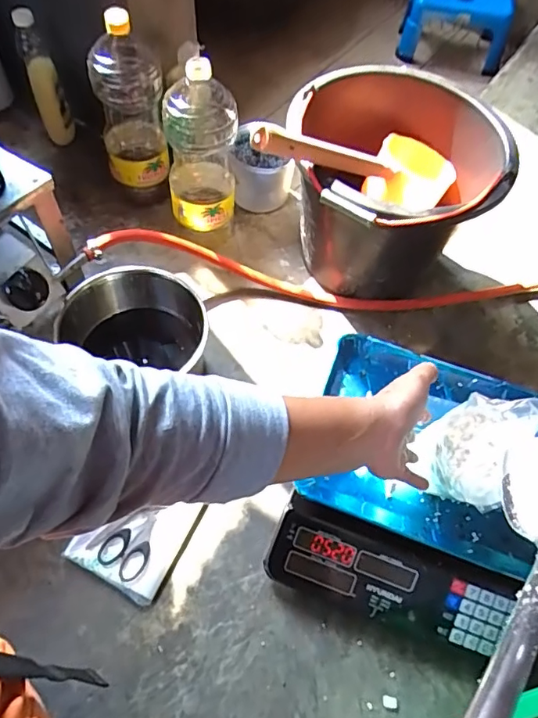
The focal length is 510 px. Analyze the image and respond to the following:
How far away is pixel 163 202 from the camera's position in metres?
0.93

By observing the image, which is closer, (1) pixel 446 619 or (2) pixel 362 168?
(1) pixel 446 619

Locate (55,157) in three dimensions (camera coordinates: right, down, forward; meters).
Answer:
(-0.413, -0.390, 0.989)

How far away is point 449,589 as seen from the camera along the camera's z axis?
59.0cm

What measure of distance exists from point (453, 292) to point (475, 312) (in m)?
0.06

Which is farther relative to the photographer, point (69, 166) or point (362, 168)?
point (69, 166)

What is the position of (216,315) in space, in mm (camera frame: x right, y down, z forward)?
(-86, -71, 836)

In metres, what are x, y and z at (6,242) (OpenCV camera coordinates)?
(-0.332, -0.148, 0.645)

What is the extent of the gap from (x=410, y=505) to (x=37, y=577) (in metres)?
0.46

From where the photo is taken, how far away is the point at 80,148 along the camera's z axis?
101.7 centimetres

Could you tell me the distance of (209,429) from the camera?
33.0 cm

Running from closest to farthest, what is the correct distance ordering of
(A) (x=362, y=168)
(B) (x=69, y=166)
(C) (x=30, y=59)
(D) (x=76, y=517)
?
1. (D) (x=76, y=517)
2. (A) (x=362, y=168)
3. (C) (x=30, y=59)
4. (B) (x=69, y=166)

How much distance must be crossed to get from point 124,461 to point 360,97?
2.407ft

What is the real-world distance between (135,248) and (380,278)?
409mm

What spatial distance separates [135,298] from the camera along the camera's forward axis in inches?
29.83

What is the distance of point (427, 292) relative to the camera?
2.955 feet

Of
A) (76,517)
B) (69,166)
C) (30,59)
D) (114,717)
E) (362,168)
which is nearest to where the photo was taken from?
(76,517)

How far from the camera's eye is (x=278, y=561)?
2.005 ft

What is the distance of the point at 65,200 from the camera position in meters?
0.94

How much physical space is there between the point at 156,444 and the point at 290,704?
43.7 cm

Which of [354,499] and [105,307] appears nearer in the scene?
[354,499]

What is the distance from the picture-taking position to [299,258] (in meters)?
0.90

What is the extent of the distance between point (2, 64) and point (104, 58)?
0.38 meters
